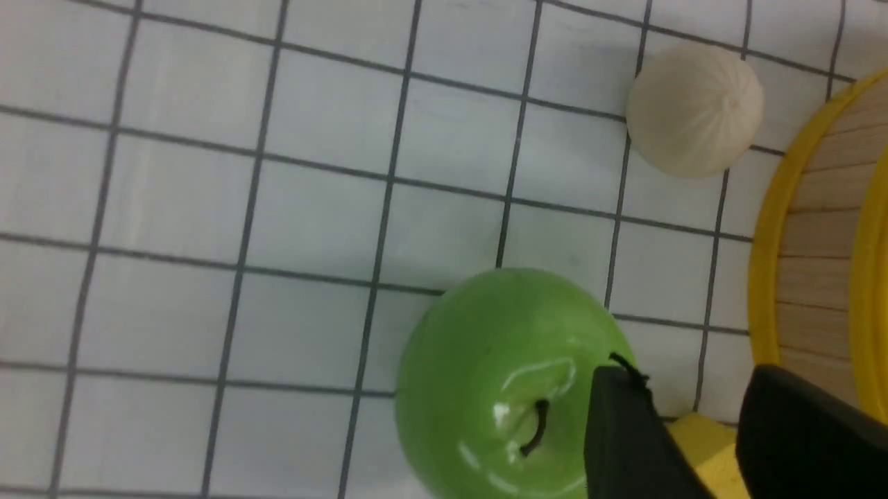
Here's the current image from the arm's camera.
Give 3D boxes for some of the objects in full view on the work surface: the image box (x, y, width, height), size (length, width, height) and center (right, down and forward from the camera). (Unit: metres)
white garlic bulb: [626, 43, 139, 134]; [0.049, 0.042, 0.037]; [0.094, -0.054, 0.247] m

